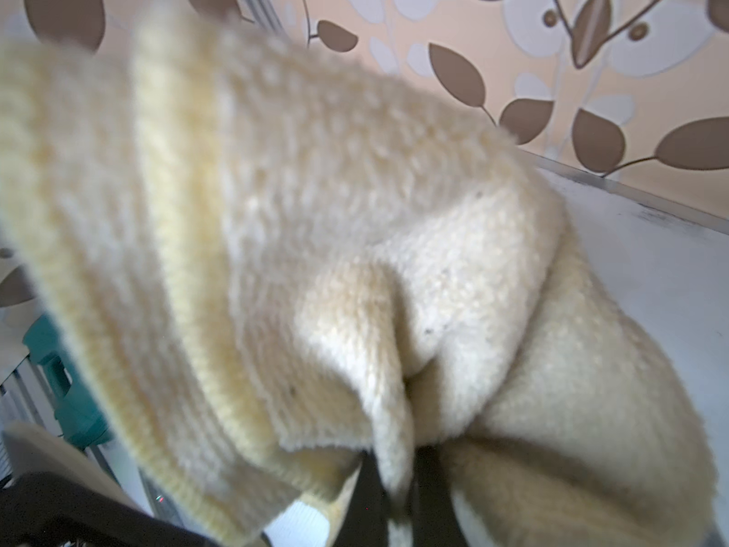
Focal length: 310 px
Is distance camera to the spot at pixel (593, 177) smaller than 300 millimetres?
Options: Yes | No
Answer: No
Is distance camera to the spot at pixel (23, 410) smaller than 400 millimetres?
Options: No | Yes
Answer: No
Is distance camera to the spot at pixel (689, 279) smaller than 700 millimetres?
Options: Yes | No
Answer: Yes
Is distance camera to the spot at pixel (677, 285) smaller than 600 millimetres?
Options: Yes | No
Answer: Yes
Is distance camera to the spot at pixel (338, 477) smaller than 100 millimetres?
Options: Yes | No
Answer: Yes
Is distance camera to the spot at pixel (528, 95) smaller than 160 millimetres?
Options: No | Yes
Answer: No
